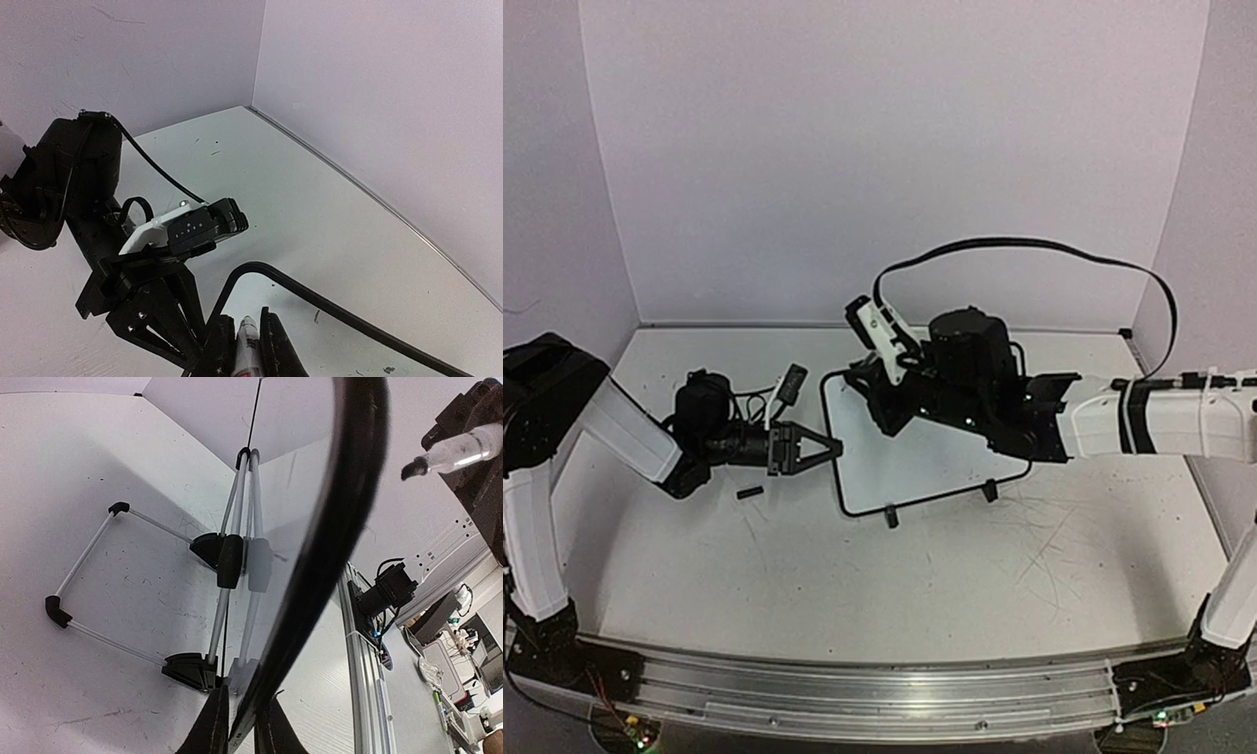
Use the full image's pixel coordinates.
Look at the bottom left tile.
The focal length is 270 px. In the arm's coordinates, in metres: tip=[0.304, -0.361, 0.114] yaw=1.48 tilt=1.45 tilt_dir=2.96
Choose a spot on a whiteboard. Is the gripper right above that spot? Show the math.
Whiteboard: pixel (357, 495)
Spot straight below the gripper: (143, 743)
Error right in the picture ≈ -0.043 m (measured in the arm's xy plane; from this camera angle, the point appears right of the landing spot)
Error up in the picture ≈ -0.018 m (measured in the arm's xy plane; from this camera angle, the point appears above the landing spot)
Picture right, in the arm's axes = (cos(yaw), sin(yaw)) = (cos(1.48), sin(1.48)) = (0.091, 0.996)
Picture up, in the arm's axes = (-sin(yaw), cos(yaw)) = (-0.996, 0.091)
Move = error right · picture right + error up · picture up = -0.043 · (0.091, 0.996) + (-0.018) · (-0.996, 0.091) = (0.014, -0.044) m
Goal = tip + move = (0.304, -0.361) + (0.014, -0.044) = (0.318, -0.405) m
Length of the move = √(0.014² + (-0.044)²) = 0.046 m
Lined up (within 0.02 m)? 0.046 ≥ 0.02, so no
